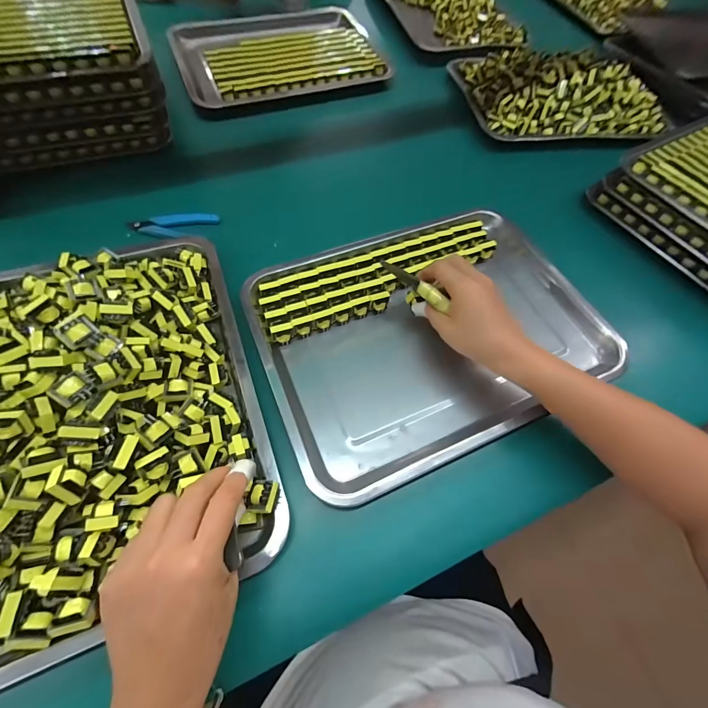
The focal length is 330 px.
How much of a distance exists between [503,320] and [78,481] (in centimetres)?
37.6

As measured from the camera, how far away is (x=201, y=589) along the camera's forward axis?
19.3 centimetres

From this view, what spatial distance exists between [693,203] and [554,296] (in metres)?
0.234

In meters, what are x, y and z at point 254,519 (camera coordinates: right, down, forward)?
(-0.085, 0.141, 0.281)

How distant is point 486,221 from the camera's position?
48.4 centimetres

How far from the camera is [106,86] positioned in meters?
0.448

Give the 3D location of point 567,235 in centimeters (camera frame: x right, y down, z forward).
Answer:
(38.6, -21.3, 59.3)

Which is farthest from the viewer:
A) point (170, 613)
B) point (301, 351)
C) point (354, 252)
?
point (354, 252)

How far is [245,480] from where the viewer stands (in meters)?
0.245

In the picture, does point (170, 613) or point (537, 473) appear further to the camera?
point (537, 473)

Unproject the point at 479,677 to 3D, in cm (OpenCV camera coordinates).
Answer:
(12.0, 30.9, 31.4)

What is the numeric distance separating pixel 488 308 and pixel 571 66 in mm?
609

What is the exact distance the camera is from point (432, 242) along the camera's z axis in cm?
44.6

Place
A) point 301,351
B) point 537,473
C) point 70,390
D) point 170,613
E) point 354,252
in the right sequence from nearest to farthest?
point 170,613 → point 70,390 → point 537,473 → point 301,351 → point 354,252

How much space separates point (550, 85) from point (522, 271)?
406 mm

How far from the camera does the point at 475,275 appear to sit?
0.327 m

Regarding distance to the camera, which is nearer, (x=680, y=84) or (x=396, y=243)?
(x=396, y=243)

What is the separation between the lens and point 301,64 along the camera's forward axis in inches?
25.07

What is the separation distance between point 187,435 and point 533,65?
837mm

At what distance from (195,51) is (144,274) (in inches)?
25.02

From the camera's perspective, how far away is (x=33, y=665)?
0.227m

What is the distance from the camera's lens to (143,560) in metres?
0.194

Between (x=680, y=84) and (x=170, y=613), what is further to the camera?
(x=680, y=84)
